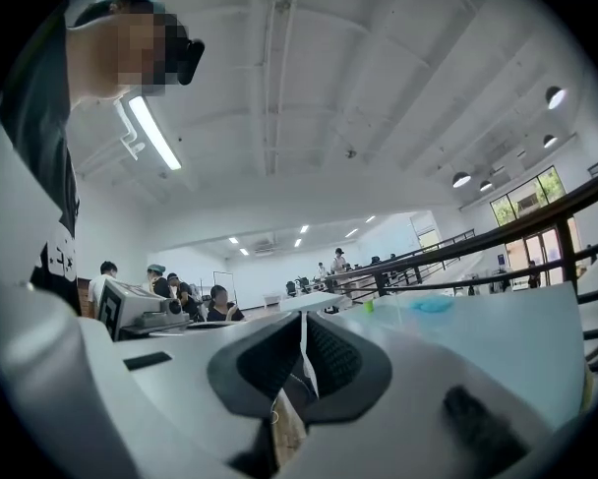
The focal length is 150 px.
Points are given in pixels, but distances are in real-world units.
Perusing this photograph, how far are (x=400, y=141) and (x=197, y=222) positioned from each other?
525.3 centimetres

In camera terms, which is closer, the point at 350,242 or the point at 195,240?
the point at 195,240

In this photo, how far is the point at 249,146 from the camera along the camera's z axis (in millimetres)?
2588

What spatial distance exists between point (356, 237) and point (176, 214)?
551.8cm

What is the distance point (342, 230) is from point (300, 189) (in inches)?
99.64

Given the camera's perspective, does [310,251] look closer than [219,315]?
No

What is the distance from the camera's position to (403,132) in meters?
2.634

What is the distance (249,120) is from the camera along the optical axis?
6.839 ft

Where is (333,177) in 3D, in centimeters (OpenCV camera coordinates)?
(85.3, -152.7, 345.7)

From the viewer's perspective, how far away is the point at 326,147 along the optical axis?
291.6 centimetres

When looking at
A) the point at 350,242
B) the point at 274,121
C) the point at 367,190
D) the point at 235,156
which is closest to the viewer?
the point at 274,121

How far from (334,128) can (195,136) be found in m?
2.597

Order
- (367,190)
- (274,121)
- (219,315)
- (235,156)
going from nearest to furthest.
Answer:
1. (219,315)
2. (274,121)
3. (235,156)
4. (367,190)

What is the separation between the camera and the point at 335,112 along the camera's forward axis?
2.205 meters

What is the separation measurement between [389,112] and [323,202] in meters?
2.438

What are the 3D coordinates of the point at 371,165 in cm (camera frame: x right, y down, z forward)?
(197.3, -203.1, 360.7)

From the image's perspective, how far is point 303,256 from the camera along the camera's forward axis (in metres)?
5.513

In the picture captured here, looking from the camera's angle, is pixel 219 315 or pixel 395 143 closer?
pixel 219 315

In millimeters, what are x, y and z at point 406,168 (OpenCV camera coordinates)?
(3159, -2100, 3576)

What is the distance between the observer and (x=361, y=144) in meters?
2.971

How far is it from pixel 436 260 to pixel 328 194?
9.561 ft

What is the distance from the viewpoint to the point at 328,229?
17.229 ft

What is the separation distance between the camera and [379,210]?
341.7cm
